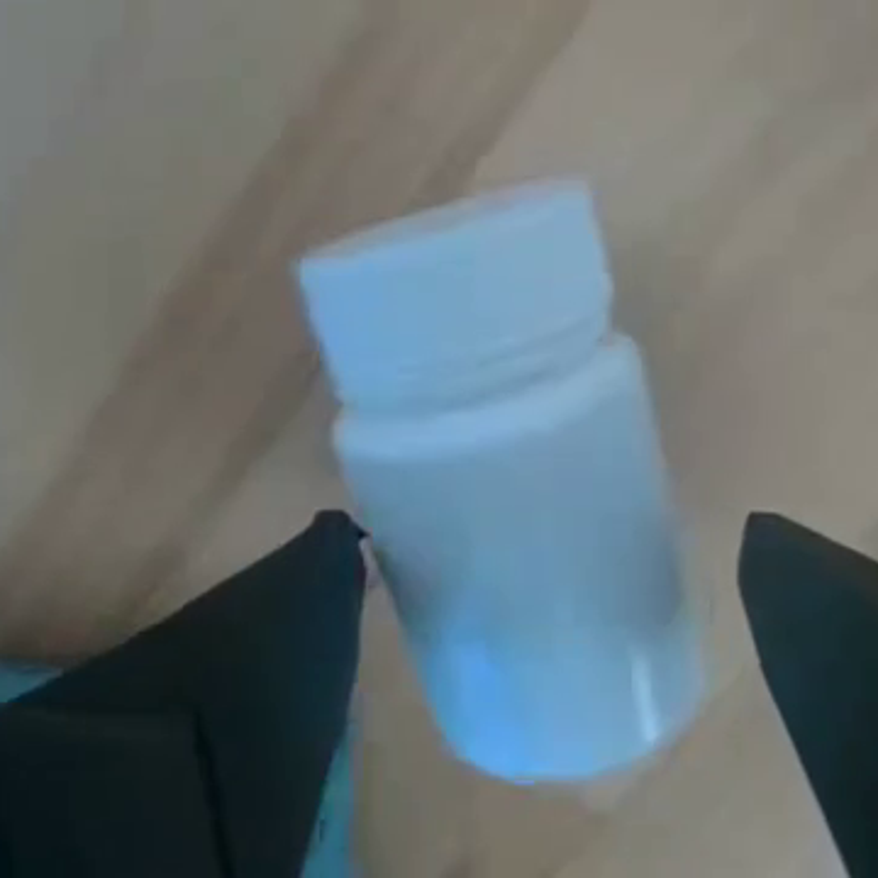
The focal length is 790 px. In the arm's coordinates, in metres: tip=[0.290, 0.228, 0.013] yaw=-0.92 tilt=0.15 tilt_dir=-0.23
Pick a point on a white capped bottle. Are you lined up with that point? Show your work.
White capped bottle: pixel (513, 528)
Where the gripper would land: (550, 574)
Offset right in the picture ~ -0.008 m
Offset up in the picture ~ 0.014 m
Picture right, in the arm's axes = (cos(yaw), sin(yaw)) = (cos(-0.92), sin(-0.92)) = (0.606, -0.796)
Picture up, in the arm's axes = (-sin(yaw), cos(yaw)) = (0.796, 0.606)
Move = offset right * picture right + offset up * picture up = -0.008 * (0.606, -0.796) + 0.014 * (0.796, 0.606) = (0.006, 0.015) m
Target = tip + move = (0.290, 0.228) + (0.006, 0.015) = (0.296, 0.243) m
Length of the move = sqrt(0.006**2 + 0.015**2) = 0.016 m
Lined up (within 0.02 m)? 0.016 < 0.02, so yes
